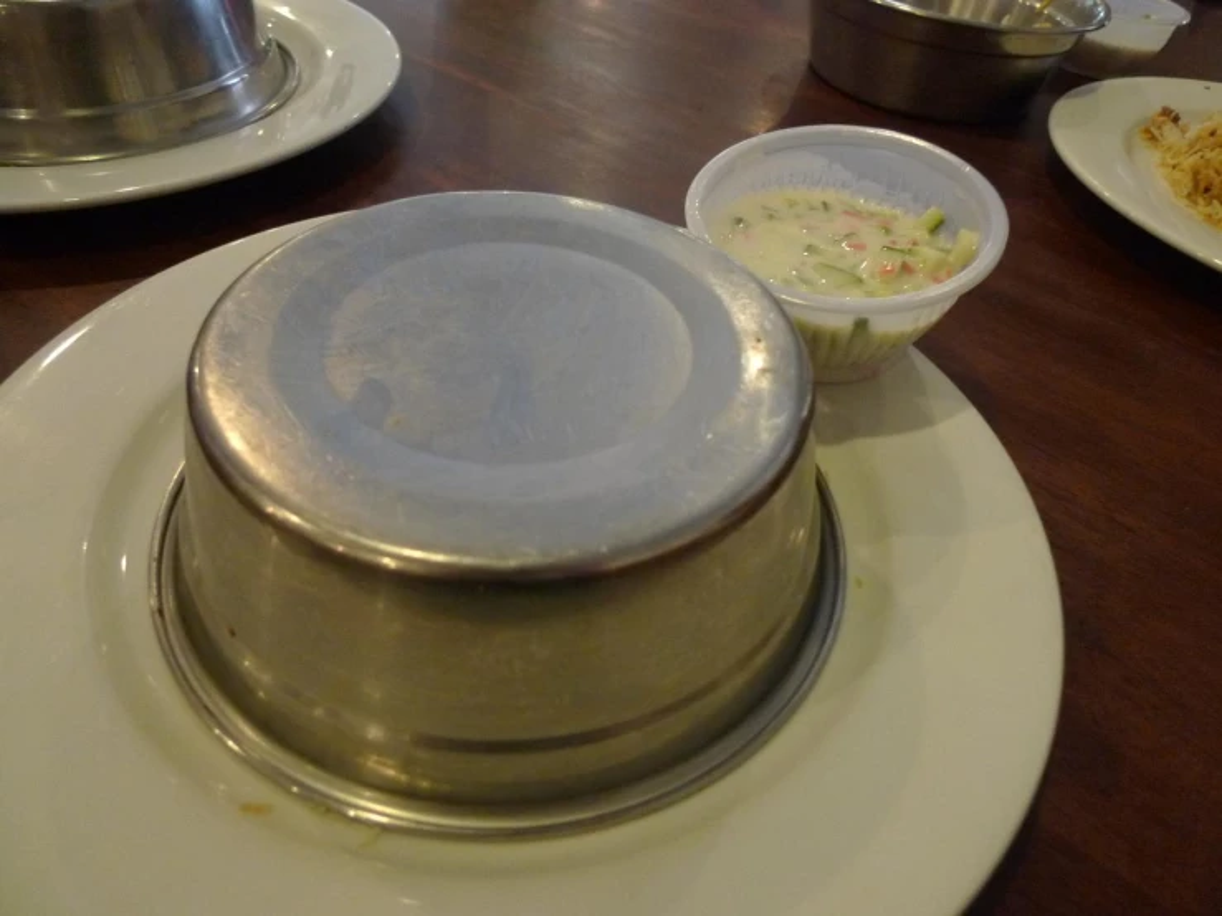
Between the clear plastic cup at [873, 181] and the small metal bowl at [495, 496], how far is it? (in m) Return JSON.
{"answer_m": 0.214}
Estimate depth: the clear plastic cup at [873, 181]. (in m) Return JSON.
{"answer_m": 0.413}
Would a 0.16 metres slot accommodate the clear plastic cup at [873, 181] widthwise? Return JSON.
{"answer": true}
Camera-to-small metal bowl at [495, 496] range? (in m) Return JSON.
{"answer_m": 0.247}
